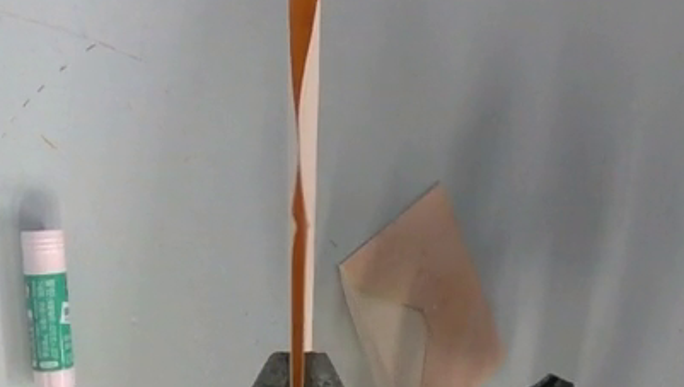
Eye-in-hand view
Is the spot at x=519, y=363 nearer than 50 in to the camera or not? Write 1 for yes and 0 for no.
1
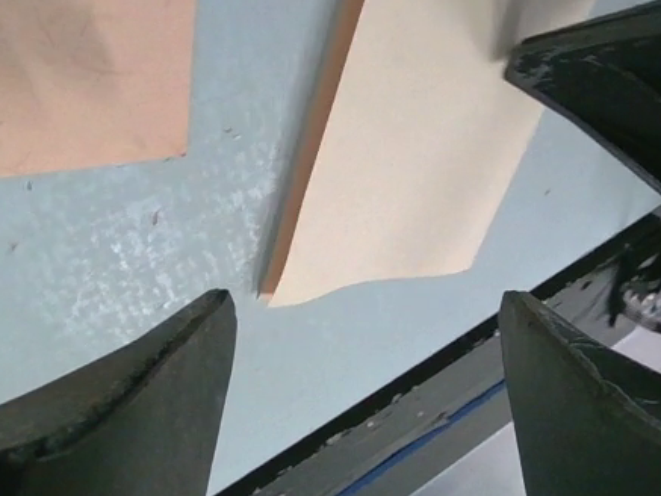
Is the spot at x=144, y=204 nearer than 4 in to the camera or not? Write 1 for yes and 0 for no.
0
